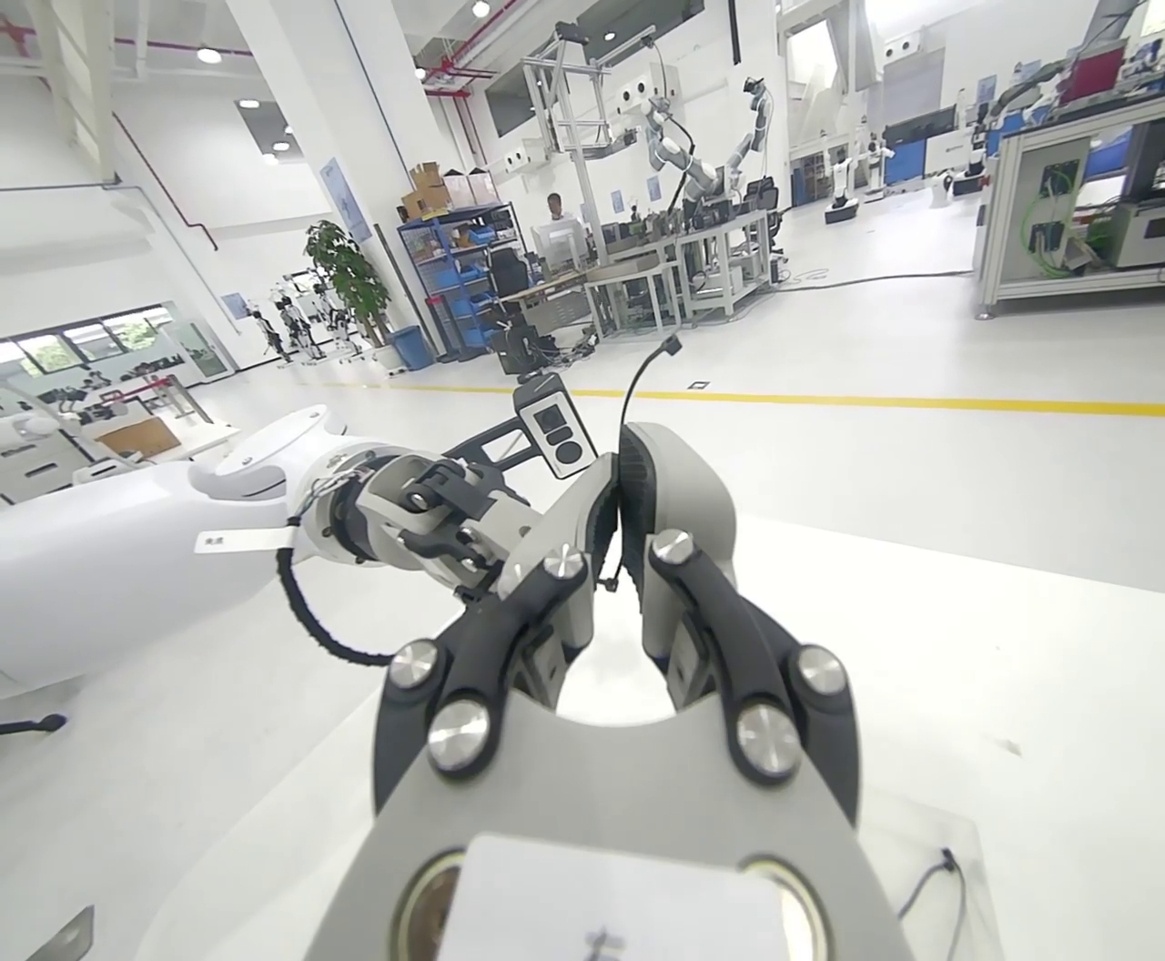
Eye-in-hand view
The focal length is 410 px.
**Question:** What's the actual width across the green plant at (333, 251)? Report lengths in meters. Answer in a sentence.
**Answer:** For the green plant at (333, 251), the width is 0.5 m.

**Question:** Guess how far the green plant at (333, 251) is from the lens. Report lengths in meters. Answer in a sentence.
**Answer:** From where the picture was taken, the green plant at (333, 251) is about 4.5 m away.

